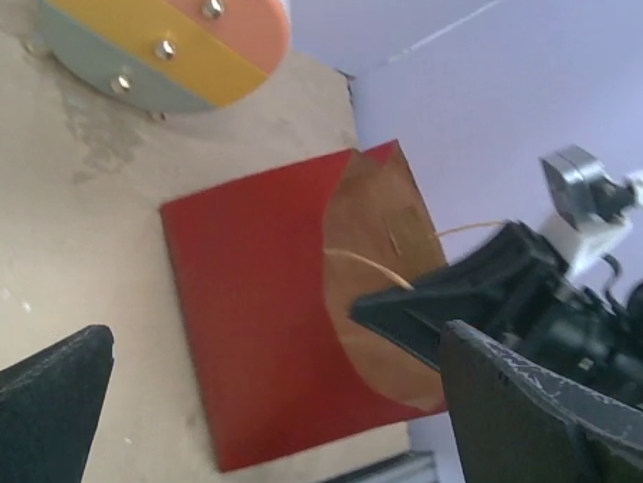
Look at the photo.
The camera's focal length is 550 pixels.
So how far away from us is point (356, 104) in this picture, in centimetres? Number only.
113.4
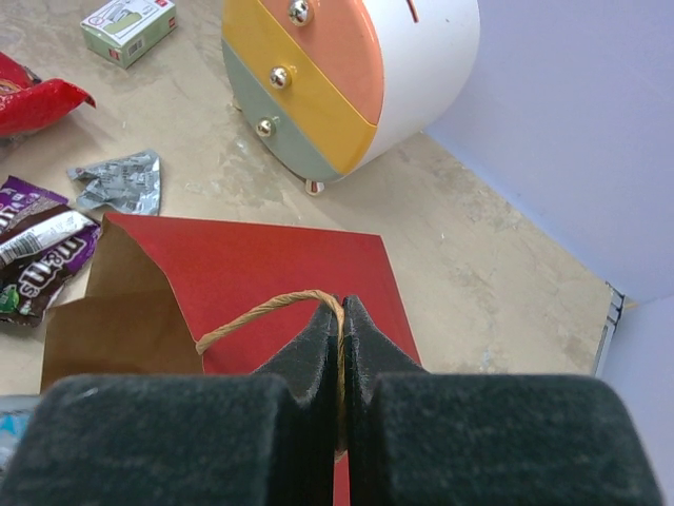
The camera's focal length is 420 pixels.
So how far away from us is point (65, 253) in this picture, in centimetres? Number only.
38.7
